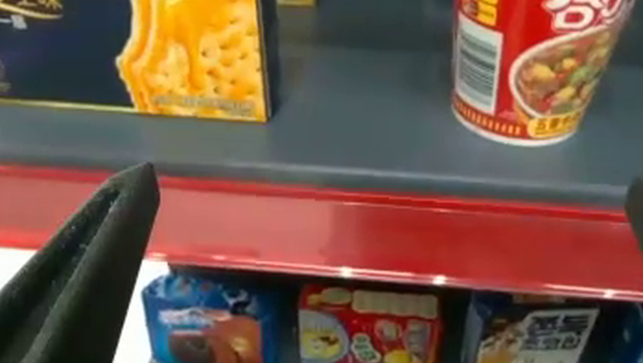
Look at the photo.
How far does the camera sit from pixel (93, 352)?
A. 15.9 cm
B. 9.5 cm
B
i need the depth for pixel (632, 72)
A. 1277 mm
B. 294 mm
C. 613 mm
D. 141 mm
B
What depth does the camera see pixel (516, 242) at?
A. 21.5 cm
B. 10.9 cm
A
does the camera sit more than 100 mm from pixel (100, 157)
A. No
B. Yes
B
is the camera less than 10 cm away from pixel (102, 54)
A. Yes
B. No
B
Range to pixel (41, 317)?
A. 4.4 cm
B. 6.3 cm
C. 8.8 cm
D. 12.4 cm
C
